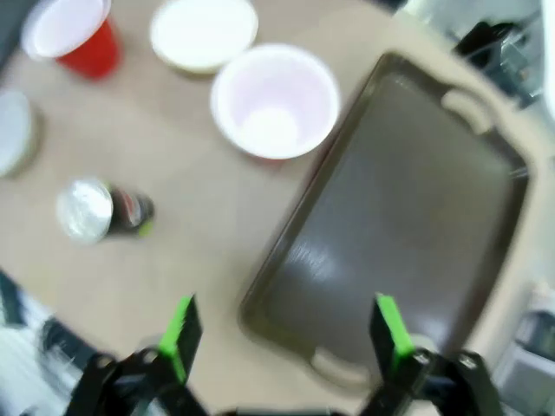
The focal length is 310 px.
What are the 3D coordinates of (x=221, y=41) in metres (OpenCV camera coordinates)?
(-0.065, -0.187, 0.300)

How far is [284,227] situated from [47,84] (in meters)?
0.374

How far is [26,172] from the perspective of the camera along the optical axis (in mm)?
310

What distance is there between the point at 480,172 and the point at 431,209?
0.336 feet

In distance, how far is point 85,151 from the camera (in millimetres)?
321

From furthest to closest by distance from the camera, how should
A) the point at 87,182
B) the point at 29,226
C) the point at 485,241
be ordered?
the point at 485,241 → the point at 29,226 → the point at 87,182

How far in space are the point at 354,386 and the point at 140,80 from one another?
44.4cm

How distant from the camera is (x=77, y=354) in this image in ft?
1.423

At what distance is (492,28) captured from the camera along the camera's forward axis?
1.036 m

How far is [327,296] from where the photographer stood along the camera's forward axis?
1.126 feet

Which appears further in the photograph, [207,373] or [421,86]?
[421,86]

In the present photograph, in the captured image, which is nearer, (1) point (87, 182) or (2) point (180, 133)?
(1) point (87, 182)

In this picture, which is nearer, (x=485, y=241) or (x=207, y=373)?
(x=207, y=373)

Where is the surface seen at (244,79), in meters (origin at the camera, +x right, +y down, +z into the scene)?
(-0.032, -0.117, 0.255)

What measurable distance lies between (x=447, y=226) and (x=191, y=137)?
329 millimetres

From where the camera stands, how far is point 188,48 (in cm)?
29.6

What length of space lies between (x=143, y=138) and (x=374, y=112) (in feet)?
0.899

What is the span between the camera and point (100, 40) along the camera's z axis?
25.1 cm

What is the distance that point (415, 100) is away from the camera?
36.4 cm

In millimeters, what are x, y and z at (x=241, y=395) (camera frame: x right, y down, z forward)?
(-48, 215, 330)

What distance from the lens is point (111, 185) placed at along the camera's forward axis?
0.323 meters

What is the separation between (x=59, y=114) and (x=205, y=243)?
25.7cm

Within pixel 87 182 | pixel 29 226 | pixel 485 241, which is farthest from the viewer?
pixel 485 241
